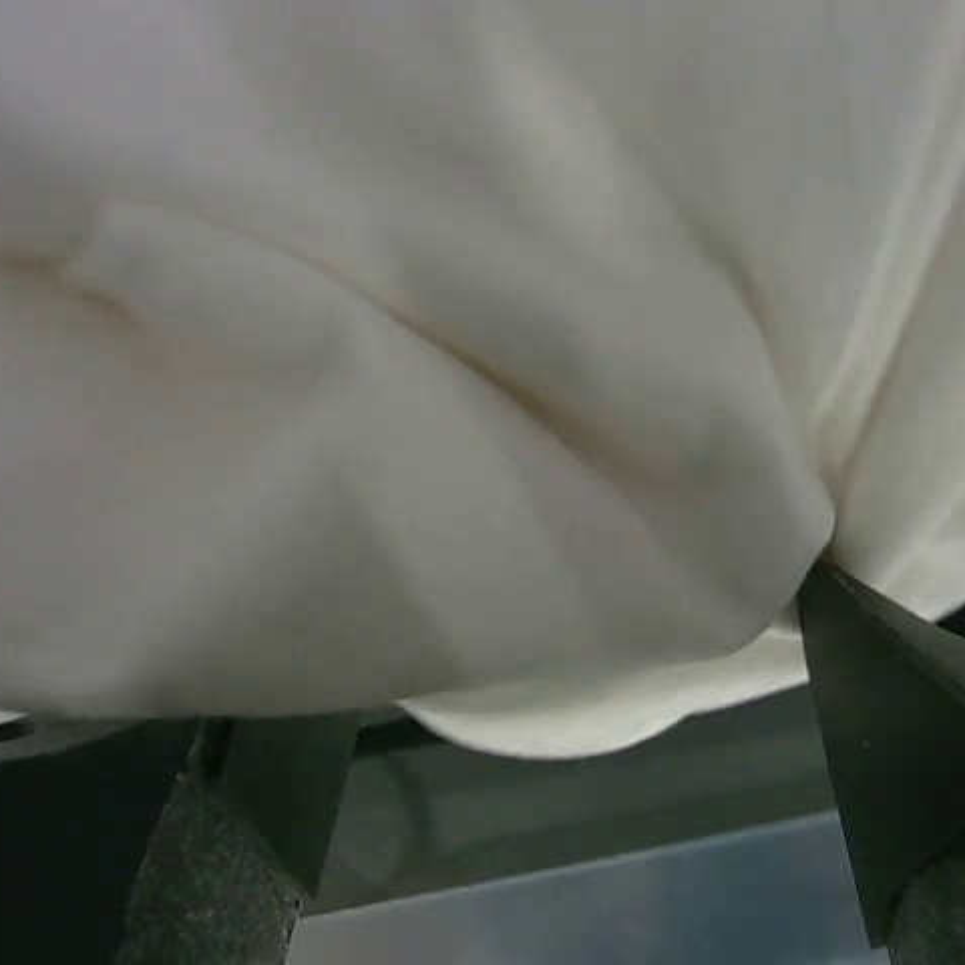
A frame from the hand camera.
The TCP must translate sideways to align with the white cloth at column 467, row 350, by 1.5 centimeters to the left.
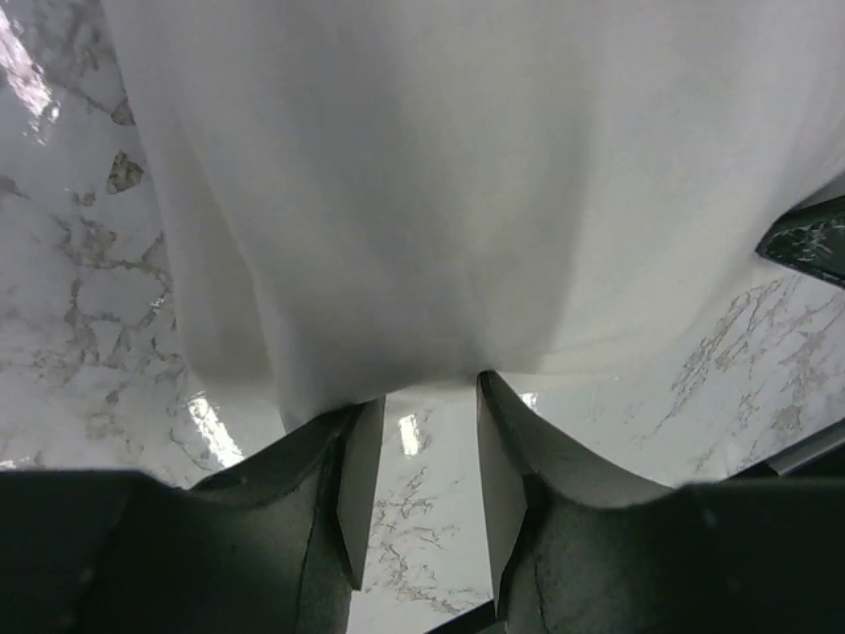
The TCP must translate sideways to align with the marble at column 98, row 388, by 8.0 centimeters to the left.
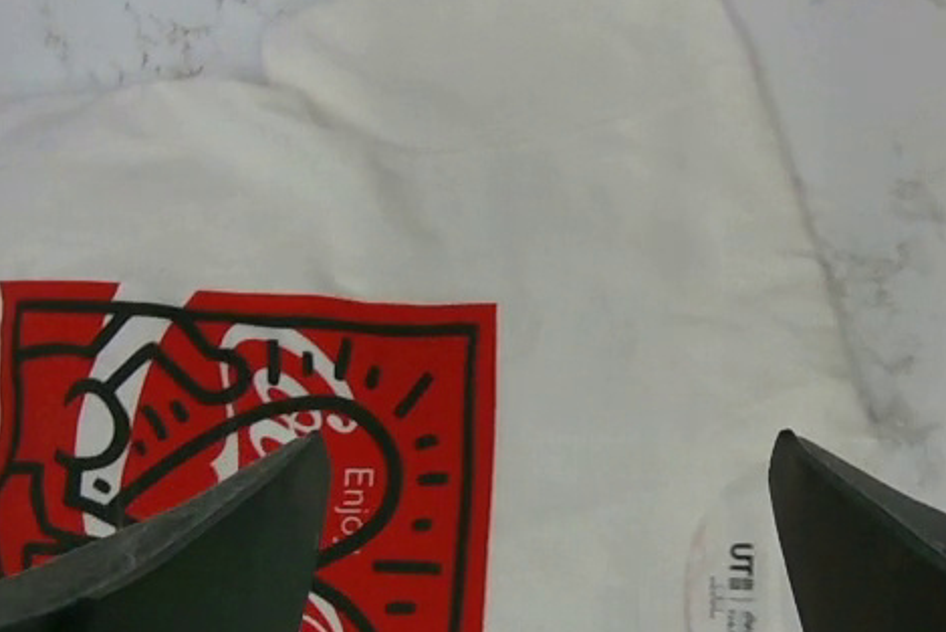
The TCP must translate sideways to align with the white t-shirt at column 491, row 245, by 2.9 centimeters to the left.
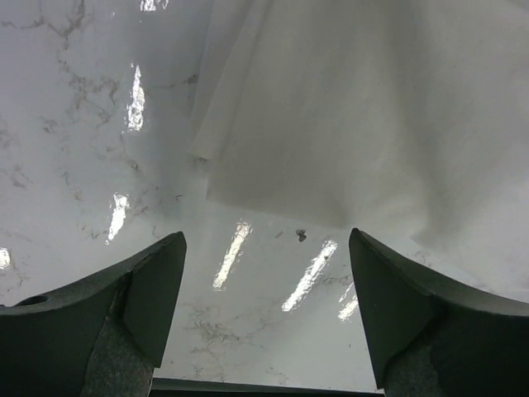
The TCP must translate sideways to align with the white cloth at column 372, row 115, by 4.5 centimeters to the right.
